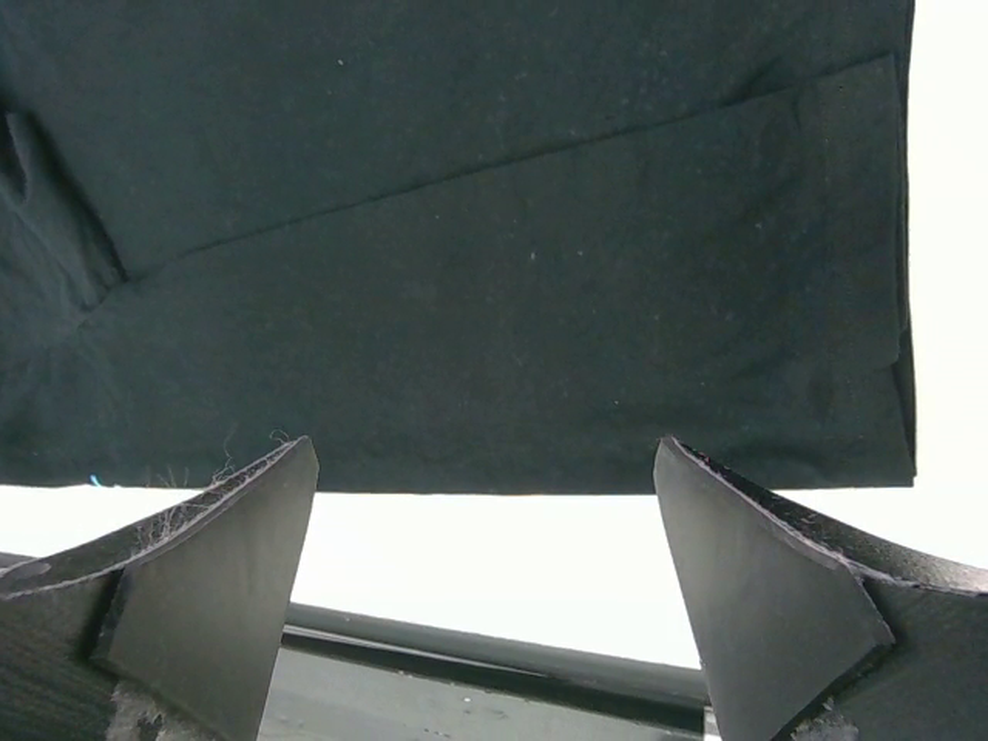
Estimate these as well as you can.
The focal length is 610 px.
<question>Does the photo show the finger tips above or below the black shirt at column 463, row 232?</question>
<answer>below</answer>
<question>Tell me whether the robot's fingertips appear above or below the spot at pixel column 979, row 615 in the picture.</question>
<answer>above</answer>
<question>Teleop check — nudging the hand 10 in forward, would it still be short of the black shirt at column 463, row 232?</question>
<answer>no</answer>
